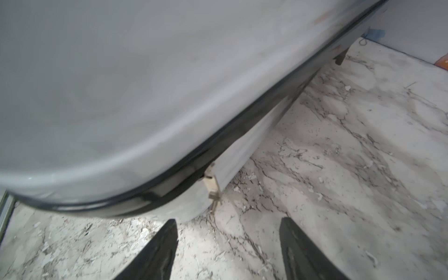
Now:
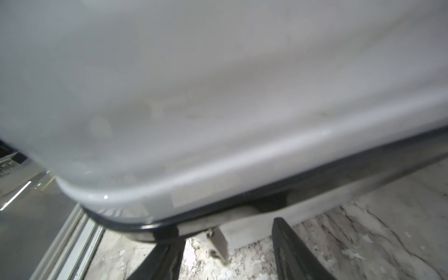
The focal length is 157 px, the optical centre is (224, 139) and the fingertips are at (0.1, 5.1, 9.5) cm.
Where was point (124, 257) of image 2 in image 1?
[40, 227]
